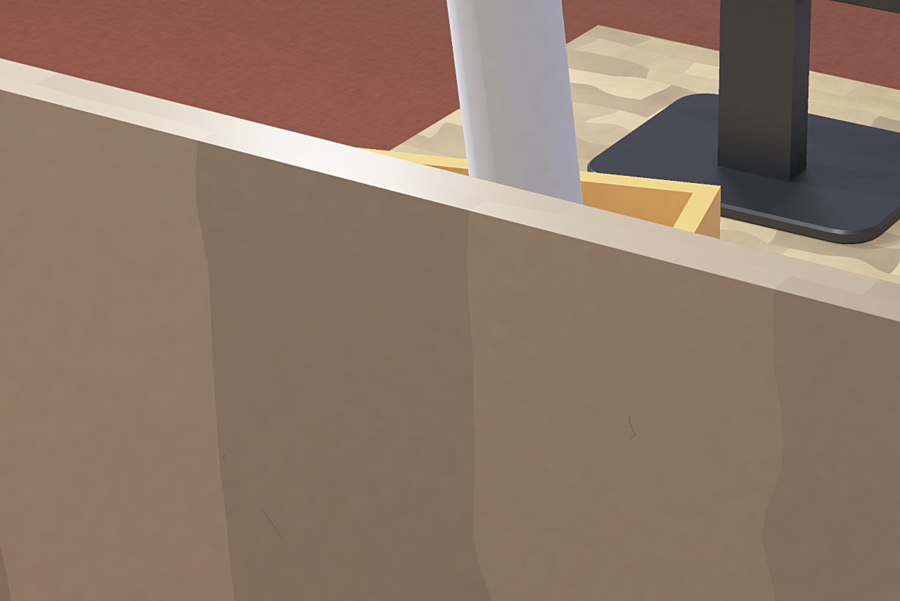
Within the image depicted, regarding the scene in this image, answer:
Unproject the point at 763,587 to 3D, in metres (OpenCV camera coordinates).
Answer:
(0.089, 0.081, 0.870)

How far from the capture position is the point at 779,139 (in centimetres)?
206.9

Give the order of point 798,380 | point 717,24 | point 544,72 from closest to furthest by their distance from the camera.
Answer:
point 798,380
point 544,72
point 717,24

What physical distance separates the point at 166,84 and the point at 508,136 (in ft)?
10.669

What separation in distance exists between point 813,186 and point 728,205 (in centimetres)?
6.5

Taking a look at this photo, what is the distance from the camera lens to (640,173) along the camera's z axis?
2.097 metres

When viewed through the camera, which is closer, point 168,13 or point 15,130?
point 15,130

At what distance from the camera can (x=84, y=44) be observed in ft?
14.967

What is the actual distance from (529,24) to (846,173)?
0.940m

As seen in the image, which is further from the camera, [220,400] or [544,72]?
[544,72]

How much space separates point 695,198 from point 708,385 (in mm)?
945

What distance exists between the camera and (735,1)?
2.046 metres

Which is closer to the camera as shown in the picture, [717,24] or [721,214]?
[721,214]

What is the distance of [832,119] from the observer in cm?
217.4

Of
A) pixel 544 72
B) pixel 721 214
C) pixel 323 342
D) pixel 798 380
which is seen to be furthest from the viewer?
pixel 721 214

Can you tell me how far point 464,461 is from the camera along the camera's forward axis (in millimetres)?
917

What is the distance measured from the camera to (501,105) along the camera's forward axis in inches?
47.09

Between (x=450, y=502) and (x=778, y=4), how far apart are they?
1.152m

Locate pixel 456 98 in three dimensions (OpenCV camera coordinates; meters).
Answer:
(0.009, -0.286, 4.344)

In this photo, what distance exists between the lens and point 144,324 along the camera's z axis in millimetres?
972

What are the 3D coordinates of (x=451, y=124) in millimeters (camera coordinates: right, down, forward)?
(1, -126, 2206)

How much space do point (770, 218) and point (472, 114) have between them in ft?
2.791

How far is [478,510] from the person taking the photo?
92.1 centimetres
